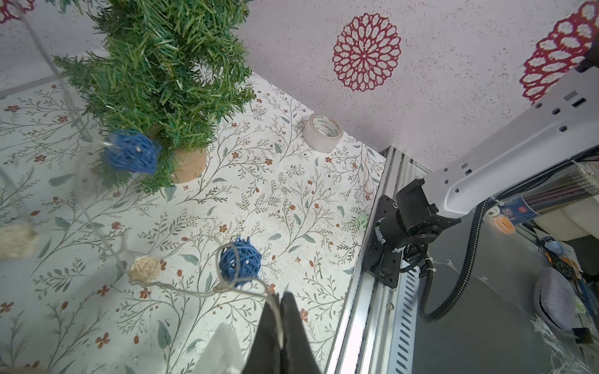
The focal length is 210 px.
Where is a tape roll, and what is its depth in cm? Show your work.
Pixel: (323, 142)
Endpoints: (305, 125), (338, 141)
Apparent span = sqrt((338 - 305)^2 + (141 - 125)^2) = 37 px
True span: about 9.2 cm
Depth = focal length * true span / apparent span = 210 * 9.2 / 37 = 52.2 cm
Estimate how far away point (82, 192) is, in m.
0.334
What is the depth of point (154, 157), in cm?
26.5
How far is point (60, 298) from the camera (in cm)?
26.2
